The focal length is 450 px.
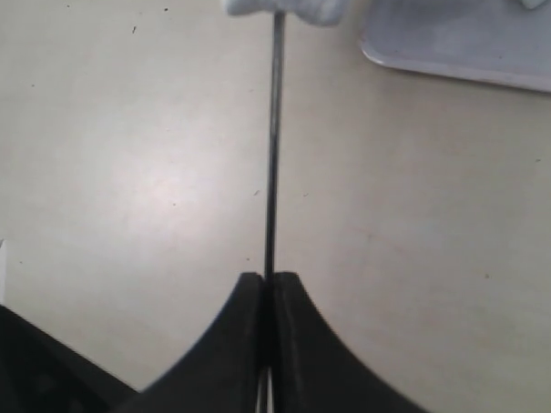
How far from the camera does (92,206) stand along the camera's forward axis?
1.356ft

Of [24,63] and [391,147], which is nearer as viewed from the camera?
[391,147]

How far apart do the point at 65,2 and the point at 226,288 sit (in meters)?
0.438

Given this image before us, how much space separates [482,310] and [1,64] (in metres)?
0.613

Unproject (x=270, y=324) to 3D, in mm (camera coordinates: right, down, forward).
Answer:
(-1, 27, 105)

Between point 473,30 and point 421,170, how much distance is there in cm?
9.8

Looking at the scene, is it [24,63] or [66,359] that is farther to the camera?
[24,63]

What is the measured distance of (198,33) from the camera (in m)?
0.414

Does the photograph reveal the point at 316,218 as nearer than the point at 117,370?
Yes

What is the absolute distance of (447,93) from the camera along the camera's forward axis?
28.7cm

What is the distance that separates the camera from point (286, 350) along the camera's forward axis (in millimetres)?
82

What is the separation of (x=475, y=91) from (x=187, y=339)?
25.5 cm

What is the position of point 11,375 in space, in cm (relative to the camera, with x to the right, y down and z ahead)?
(-23.0, 14.7, 39.9)

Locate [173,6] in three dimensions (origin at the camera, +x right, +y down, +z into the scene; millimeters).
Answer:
(-102, -199, 441)

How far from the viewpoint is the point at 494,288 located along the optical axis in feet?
0.806

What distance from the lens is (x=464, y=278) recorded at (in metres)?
0.254

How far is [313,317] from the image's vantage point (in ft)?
0.304

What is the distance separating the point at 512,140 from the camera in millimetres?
262

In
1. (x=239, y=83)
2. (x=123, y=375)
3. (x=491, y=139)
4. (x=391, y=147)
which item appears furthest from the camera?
(x=239, y=83)

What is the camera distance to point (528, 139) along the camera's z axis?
25.7 centimetres

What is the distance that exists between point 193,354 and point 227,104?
31.4cm

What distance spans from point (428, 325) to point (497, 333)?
0.112ft

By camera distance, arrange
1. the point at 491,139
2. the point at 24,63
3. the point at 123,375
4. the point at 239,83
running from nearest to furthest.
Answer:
1. the point at 491,139
2. the point at 123,375
3. the point at 239,83
4. the point at 24,63
